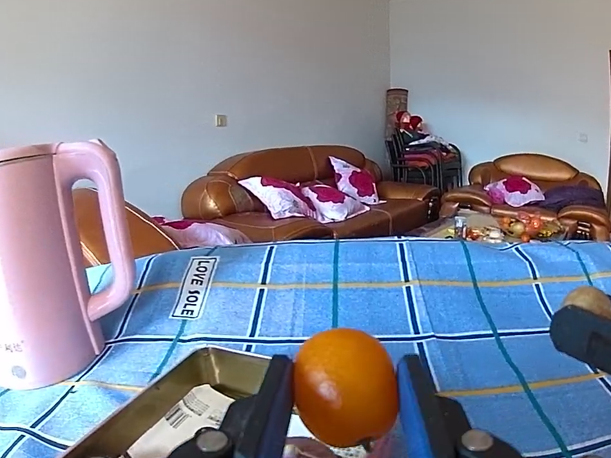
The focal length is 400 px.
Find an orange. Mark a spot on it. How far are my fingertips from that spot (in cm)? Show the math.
Where the fingertips would meet: pixel (344, 369), depth ≈ 13.1 cm
Orange: pixel (347, 391), depth ≈ 10.9 cm
Ahead = object depth − fingertip depth = 10.9 − 13.1 = -2.2 cm
Right of the fingertips ≈ 0.1 cm
Down from the fingertips ≈ 0.1 cm
Straight-line distance = √(ahead² + right² + down²) = √((-2.2)² + 0.1² + 0.1²) = 2.2 cm
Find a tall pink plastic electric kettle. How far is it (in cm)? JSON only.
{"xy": [35, 310], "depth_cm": 26.6}
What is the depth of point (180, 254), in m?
0.457
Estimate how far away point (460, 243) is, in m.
0.473
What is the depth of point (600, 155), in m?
3.370
